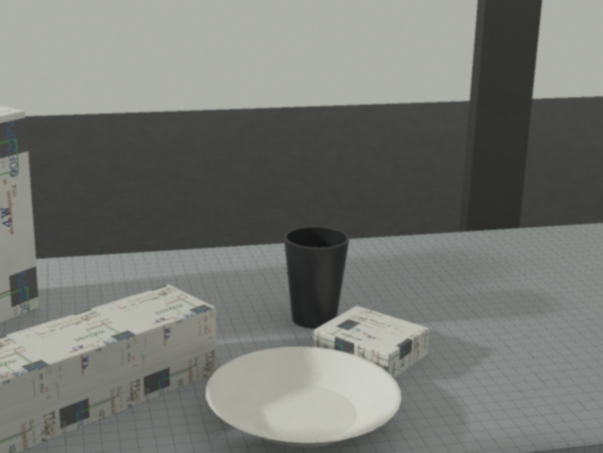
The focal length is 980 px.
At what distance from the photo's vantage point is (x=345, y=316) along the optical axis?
968mm

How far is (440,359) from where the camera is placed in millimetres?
950

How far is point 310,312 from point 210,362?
0.460 ft

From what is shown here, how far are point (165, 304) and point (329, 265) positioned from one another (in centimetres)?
17.9

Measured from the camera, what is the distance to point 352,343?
91.4cm

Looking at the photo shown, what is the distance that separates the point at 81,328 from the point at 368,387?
25.6 centimetres

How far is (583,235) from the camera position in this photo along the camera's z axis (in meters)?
1.30

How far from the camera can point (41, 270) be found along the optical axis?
1.14 meters

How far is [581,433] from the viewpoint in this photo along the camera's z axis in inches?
32.57

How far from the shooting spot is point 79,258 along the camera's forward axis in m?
1.18

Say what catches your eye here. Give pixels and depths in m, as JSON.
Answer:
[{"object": "cup", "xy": [315, 273], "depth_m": 0.979}, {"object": "box", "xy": [79, 368], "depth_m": 0.797}]

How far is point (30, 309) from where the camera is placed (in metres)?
1.03

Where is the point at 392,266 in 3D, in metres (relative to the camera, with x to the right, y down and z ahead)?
(0.109, 0.048, 1.177)

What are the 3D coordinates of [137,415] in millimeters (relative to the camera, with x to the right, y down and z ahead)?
(-140, 162, 835)
